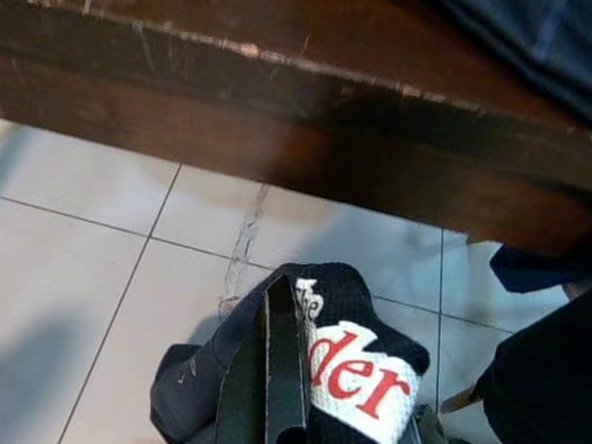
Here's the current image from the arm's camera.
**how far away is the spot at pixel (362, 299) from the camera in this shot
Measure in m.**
Roughly 0.089m.

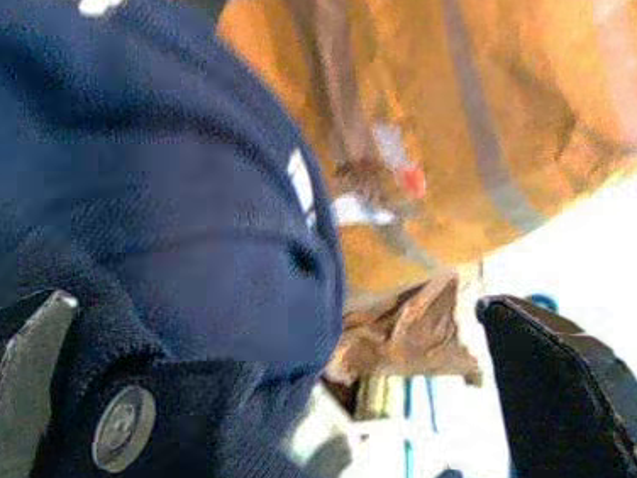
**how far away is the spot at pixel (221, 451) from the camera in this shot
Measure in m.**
Roughly 0.090m.

